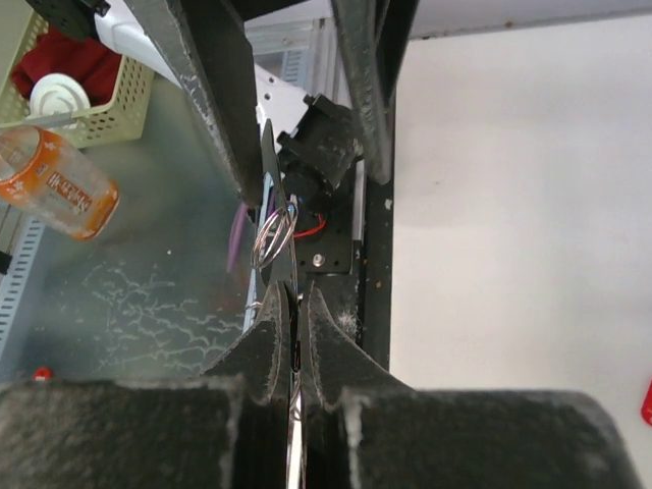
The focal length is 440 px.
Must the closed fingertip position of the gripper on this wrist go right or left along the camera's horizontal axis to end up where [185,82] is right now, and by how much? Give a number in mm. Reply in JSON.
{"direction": "left", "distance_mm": 30}

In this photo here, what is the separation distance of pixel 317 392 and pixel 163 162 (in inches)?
24.28

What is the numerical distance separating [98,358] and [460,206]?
46.8cm

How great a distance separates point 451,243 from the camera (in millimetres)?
497

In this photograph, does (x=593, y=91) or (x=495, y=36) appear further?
(x=495, y=36)

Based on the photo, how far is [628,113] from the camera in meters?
0.520

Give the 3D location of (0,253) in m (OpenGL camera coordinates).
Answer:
(-0.459, -0.012, -0.588)

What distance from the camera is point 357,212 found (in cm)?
53.3

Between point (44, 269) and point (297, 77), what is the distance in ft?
1.472

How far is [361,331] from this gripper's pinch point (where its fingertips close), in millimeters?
348

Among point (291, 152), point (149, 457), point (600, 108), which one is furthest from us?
point (600, 108)

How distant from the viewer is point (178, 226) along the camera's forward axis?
569 millimetres

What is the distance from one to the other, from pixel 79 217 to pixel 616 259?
24.32 inches

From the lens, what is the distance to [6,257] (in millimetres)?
596

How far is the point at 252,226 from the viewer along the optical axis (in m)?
0.550

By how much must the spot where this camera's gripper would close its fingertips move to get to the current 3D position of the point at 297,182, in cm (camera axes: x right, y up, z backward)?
(-1.8, 7.7, -28.2)

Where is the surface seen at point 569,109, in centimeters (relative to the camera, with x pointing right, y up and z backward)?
(28.9, 16.0, -53.5)

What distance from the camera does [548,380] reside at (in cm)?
42.7

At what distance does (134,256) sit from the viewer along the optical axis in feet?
1.852

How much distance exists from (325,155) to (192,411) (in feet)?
1.306

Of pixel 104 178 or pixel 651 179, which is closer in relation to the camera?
pixel 651 179

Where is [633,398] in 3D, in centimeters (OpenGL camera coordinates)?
(27.7, -13.9, -40.9)

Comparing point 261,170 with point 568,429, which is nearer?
point 568,429

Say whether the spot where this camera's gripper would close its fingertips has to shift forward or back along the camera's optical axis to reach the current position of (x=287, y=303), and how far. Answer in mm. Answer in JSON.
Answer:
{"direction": "back", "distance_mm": 27}

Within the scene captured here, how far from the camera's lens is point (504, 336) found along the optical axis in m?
0.450

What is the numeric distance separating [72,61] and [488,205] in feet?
2.115

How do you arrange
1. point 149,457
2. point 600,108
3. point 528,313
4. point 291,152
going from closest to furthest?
point 149,457, point 291,152, point 528,313, point 600,108
